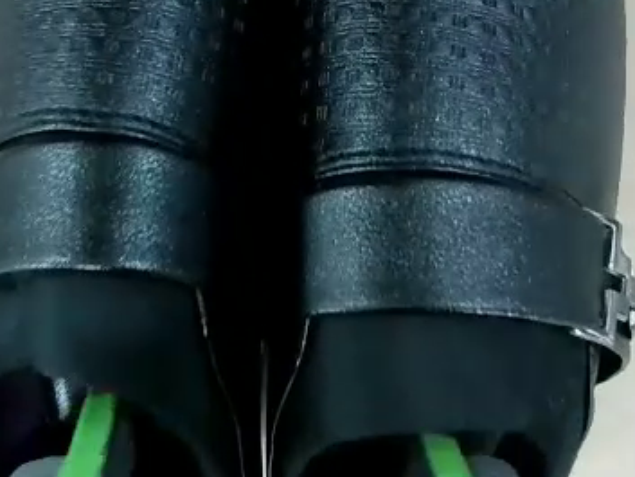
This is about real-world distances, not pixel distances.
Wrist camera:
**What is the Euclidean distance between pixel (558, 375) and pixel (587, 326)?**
They're about 0.010 m apart.

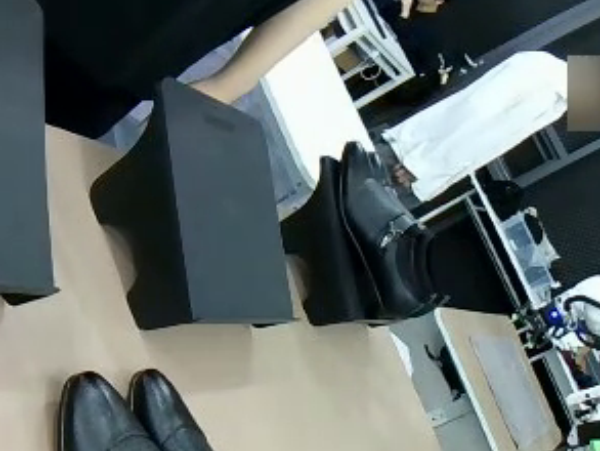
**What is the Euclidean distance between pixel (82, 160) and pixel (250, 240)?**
They're about 0.200 m apart.

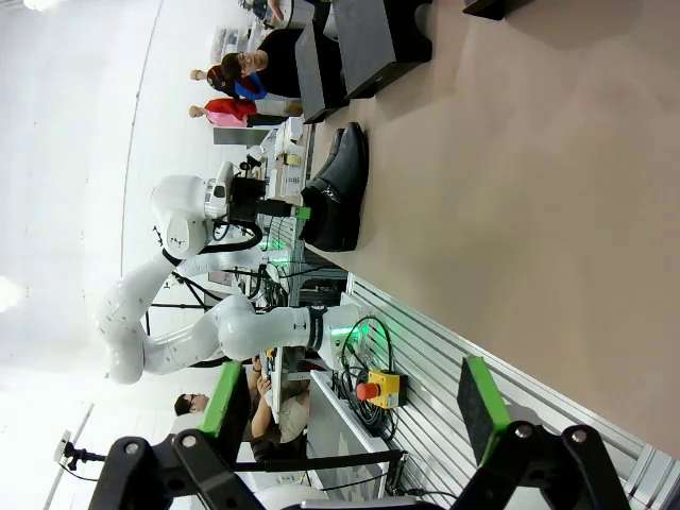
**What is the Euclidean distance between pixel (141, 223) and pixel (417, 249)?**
They're about 4.723 m apart.

